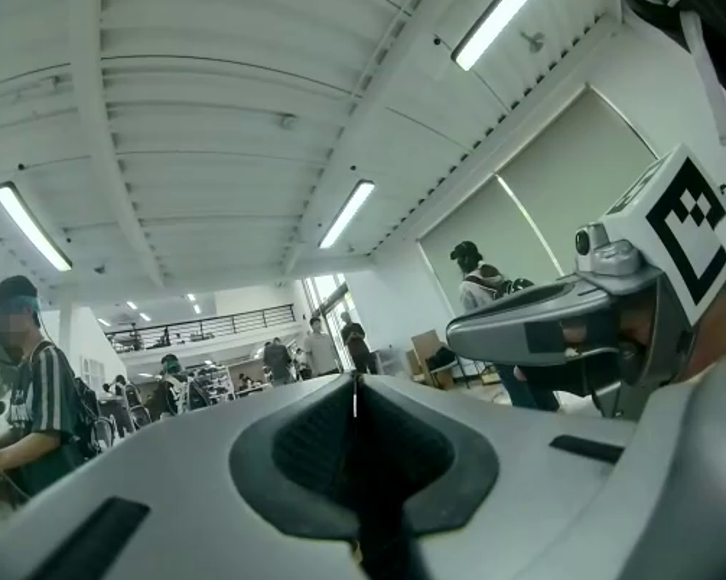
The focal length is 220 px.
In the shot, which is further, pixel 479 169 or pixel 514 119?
pixel 479 169

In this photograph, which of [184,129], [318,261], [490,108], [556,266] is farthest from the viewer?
[318,261]

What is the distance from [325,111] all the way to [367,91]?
17.95 inches

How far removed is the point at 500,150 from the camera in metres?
2.782

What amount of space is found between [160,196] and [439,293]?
468.5 cm

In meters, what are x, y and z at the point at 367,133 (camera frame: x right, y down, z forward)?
(0.063, -1.766, 2.105)

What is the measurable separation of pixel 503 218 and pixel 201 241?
15.445 feet

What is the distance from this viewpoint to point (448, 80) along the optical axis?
169.9cm

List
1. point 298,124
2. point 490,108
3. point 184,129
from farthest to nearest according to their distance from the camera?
point 490,108 → point 298,124 → point 184,129

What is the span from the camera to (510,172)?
2905mm

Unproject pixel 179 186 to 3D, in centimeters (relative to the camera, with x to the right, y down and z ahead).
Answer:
(-187.3, -102.5, 166.1)

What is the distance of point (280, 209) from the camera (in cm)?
273.3

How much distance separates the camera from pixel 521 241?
311.9 cm

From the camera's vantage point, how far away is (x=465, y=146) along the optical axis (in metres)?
2.904

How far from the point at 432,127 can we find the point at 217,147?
8.326ft

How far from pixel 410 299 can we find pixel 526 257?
249.3cm

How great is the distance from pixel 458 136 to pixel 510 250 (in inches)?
80.31

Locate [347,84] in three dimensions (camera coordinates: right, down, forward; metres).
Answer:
(-0.128, -1.872, 1.495)

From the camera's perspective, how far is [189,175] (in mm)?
1620

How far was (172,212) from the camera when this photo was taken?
1878mm

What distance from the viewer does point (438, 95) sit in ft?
6.180

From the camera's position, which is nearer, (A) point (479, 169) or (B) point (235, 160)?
(B) point (235, 160)

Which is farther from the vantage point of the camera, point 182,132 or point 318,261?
point 318,261
